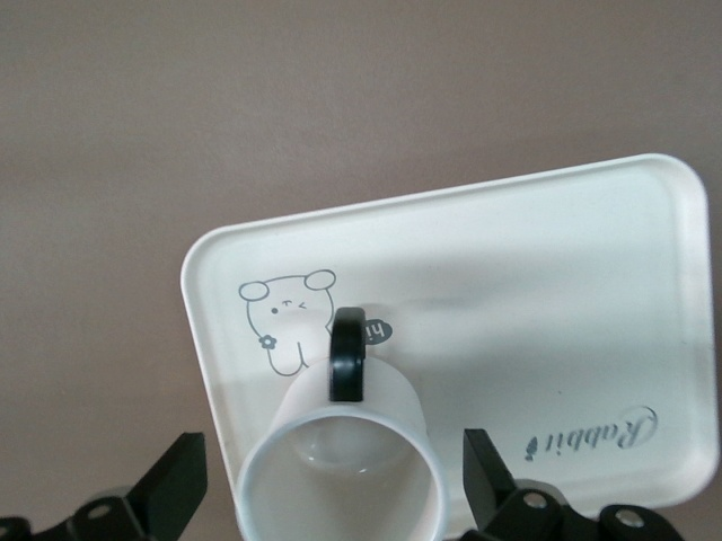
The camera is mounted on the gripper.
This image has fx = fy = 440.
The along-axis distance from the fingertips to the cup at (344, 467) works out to 11 centimeters.
